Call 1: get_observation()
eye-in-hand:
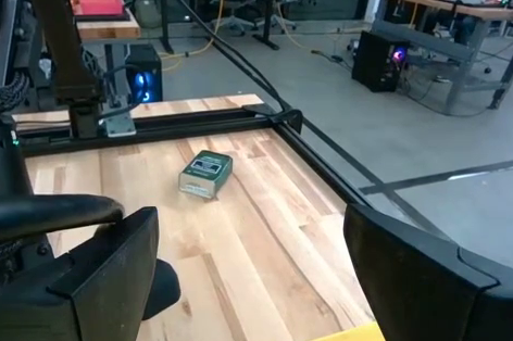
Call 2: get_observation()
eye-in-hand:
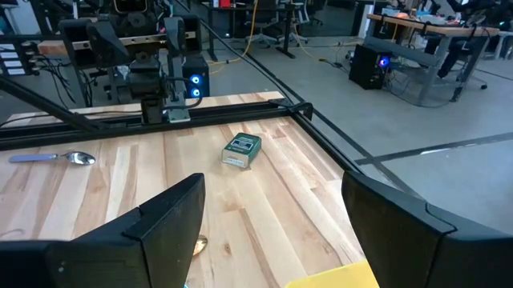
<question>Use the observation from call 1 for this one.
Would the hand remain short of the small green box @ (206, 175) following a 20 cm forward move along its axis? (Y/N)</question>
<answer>Y</answer>
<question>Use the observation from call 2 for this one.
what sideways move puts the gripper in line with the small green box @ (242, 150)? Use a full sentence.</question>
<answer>With respect to the gripper tips, the lateral displacement of the small green box @ (242, 150) is 3.8 cm left.</answer>
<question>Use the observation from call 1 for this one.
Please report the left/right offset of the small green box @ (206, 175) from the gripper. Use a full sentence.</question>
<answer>The TCP must translate sideways to align with the small green box @ (206, 175), by 4.3 cm left.</answer>
